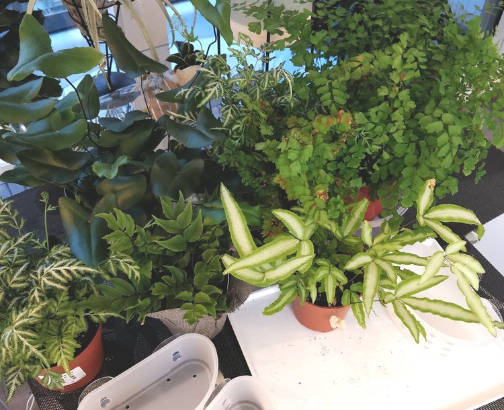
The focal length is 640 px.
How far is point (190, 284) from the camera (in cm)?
96.4
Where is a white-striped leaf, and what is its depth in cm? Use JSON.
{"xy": [441, 308], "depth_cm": 88.0}
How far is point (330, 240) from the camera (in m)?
1.012
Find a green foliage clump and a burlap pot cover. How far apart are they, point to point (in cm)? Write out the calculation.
Green foliage clump: pixel (164, 265), depth ≈ 98.0 cm
Burlap pot cover: pixel (207, 320), depth ≈ 102.7 cm
Gap across the image ≈ 11.3 cm
Depth gap = 102.7 − 98.0 = 4.7 cm
Total distance = √(gap across the image² + depth gap²) = √(11.3² + 4.7²) = 12.2 cm
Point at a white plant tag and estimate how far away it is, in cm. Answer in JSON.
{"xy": [72, 376], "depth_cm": 101.0}
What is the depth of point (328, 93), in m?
0.980
